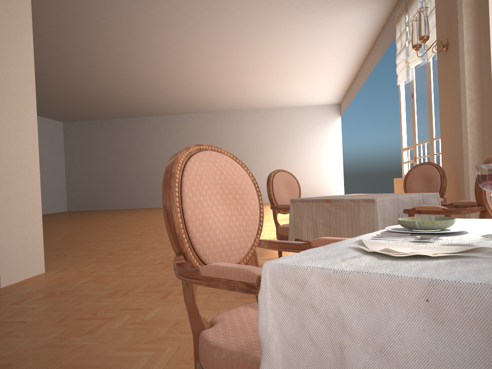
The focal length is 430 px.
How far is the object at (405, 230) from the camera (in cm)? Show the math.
Endpoints: (385, 229), (465, 228)
Real size ≈ 17.4 cm
Size in the image = √((465 − 385)² + (229 − 228)²) = 80 px
Depth = focal length × real size ÷ size in the image = 430 × 17.4 ÷ 80 = 93.5 cm
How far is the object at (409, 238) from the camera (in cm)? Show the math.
Endpoints: (375, 235), (437, 239)
Real size ≈ 11.8 cm
Size in the image = √((437 − 375)² + (239 − 235)²) = 62 px
Depth = focal length × real size ÷ size in the image = 430 × 11.8 ÷ 62 = 81.8 cm
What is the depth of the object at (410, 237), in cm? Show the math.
Endpoints: (375, 235), (440, 237)
Real size ≈ 12.7 cm
Size in the image = √((440 − 375)² + (237 − 235)²) = 65 px
Depth = focal length × real size ÷ size in the image = 430 × 12.7 ÷ 65 = 84.0 cm
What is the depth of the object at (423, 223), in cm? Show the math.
Endpoints: (398, 221), (455, 221)
Real size ≈ 12.4 cm
Size in the image = 455 − 398 = 57 px
Depth = focal length × real size ÷ size in the image = 430 × 12.4 ÷ 57 = 93.5 cm
